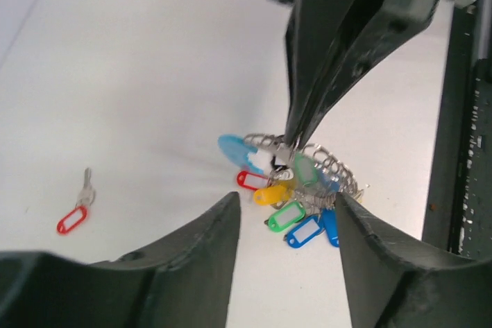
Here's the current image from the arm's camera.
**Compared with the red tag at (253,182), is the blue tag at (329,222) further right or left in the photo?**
Right.

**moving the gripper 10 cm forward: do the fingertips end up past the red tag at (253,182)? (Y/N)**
N.

